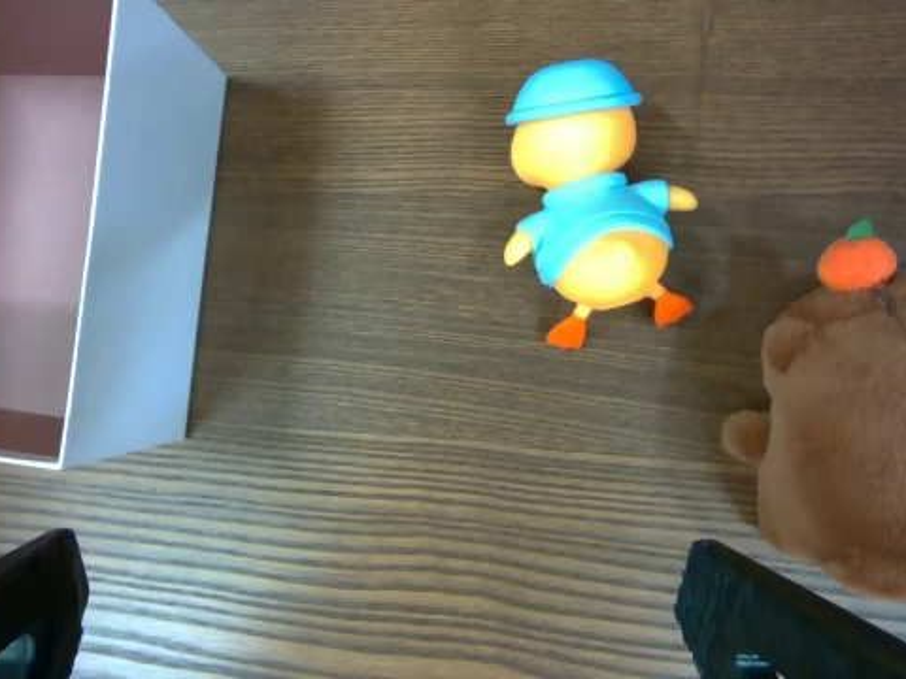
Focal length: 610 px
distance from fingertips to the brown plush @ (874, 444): 18.5 cm
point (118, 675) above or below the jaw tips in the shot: below
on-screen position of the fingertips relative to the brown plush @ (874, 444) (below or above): below
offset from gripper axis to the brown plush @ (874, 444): right by 15.5 cm, down by 4.2 cm
